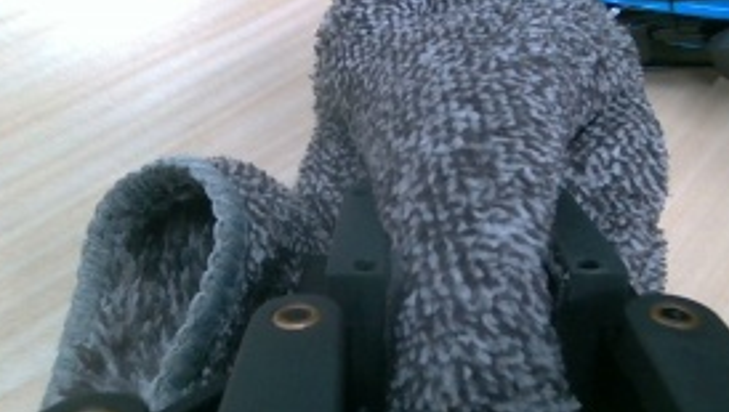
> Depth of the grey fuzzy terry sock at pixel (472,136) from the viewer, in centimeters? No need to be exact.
Roughly 8 centimeters from the viewpoint.
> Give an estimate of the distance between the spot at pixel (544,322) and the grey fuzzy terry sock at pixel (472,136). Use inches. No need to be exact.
Approximately 1 inch.
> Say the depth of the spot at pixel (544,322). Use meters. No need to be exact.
The camera is 0.07 meters from the spot at pixel (544,322).
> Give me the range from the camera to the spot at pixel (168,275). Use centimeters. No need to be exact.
Maybe 11 centimeters.
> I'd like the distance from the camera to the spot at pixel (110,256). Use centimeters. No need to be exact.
It's 11 centimeters away.
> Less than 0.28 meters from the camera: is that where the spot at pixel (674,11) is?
Yes.
